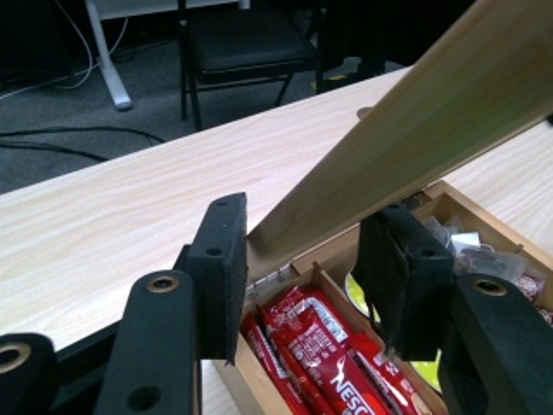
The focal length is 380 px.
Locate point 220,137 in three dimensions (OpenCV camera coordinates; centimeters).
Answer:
(-7.1, -8.9, 47.5)

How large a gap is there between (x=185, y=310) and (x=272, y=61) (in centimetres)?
118.3

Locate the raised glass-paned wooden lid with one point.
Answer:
(460,104)

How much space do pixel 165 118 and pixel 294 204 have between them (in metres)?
1.630

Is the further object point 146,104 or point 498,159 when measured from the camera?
point 146,104

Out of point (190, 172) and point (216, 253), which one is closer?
point (216, 253)

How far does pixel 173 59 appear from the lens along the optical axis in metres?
1.989

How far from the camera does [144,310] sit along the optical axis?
6.1 centimetres

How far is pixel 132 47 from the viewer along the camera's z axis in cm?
206.7

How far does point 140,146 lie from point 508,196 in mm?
1325

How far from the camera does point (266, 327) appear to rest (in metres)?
0.229

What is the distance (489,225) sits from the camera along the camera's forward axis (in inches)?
11.40

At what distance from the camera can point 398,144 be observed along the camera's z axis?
0.194ft

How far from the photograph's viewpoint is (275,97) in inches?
68.15

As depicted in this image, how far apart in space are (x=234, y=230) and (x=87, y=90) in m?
1.933

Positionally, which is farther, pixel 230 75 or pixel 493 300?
pixel 230 75

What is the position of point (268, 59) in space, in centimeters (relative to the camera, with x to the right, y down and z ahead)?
(-2.4, -45.2, 114.5)

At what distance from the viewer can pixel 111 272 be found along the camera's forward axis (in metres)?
0.327
